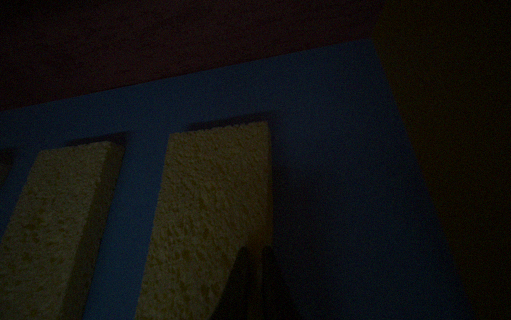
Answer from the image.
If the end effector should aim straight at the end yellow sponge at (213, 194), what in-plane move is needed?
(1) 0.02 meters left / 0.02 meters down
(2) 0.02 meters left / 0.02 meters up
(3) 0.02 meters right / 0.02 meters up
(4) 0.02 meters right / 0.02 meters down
(2)

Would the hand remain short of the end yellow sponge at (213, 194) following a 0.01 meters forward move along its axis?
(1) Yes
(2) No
(1)

